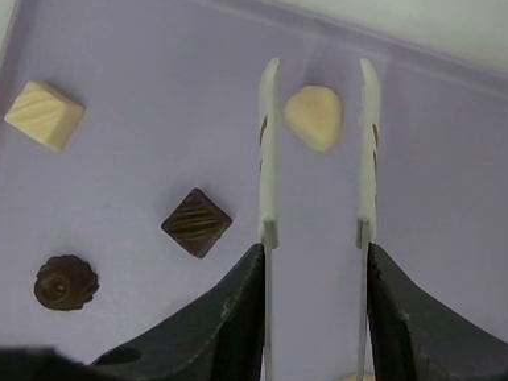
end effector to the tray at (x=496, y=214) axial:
0.088 m
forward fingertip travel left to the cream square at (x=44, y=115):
0.109 m
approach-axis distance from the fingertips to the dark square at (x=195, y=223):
0.071 m
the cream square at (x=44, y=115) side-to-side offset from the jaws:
0.133 m left
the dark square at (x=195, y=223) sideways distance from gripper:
0.060 m left
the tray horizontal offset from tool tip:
0.097 m right
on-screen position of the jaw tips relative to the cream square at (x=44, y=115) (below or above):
below
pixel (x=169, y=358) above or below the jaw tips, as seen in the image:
below
